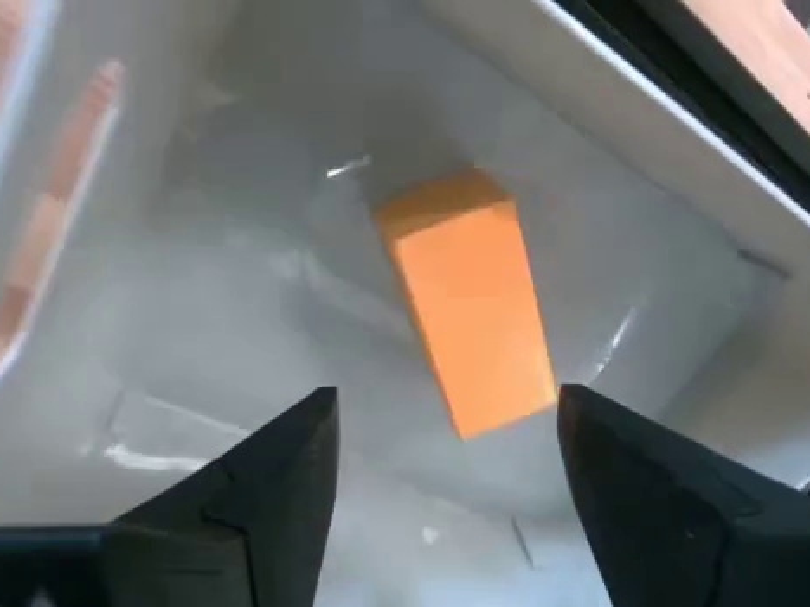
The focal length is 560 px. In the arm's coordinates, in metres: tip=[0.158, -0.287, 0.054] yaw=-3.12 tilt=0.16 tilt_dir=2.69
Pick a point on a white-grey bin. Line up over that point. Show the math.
White-grey bin: pixel (296, 106)
Spot straight below the gripper: (424, 335)
Gap right in the picture ~ -0.028 m
Gap up in the picture ~ 0.051 m
Picture right, in the arm's axes = (cos(yaw), sin(yaw)) = (cos(-3.12), sin(-3.12)) = (-1.000, -0.022)
Picture up, in the arm's axes = (-sin(yaw), cos(yaw)) = (0.022, -1.000)
Move = gap right * picture right + gap up * picture up = -0.028 * (-1.000, -0.022) + 0.051 * (0.022, -1.000) = (0.029, -0.050) m
New position = tip + move = (0.158, -0.287) + (0.029, -0.050) = (0.187, -0.337) m
Distance to move = sqrt(0.029**2 + (-0.050)**2) = 0.058 m
Already lined up (within 0.02 m)? 0.058 >= 0.02, so no
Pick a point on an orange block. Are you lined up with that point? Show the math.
Orange block: pixel (450, 230)
Spot straight below the gripper: (424, 335)
Gap right in the picture ~ 0.006 m
Gap up in the picture ~ 0.026 m
Picture right, in the arm's axes = (cos(yaw), sin(yaw)) = (cos(-3.12), sin(-3.12)) = (-1.000, -0.022)
Picture up, in the arm's axes = (-sin(yaw), cos(yaw)) = (0.022, -1.000)
Move = gap right * picture right + gap up * picture up = 0.006 * (-1.000, -0.022) + 0.026 * (0.022, -1.000) = (-0.005, -0.026) m
New position = tip + move = (0.158, -0.287) + (-0.005, -0.026) = (0.153, -0.313) m
Distance to move = sqrt((-0.005)**2 + (-0.026)**2) = 0.026 m
Lined up (within 0.02 m)? 0.026 >= 0.02, so no
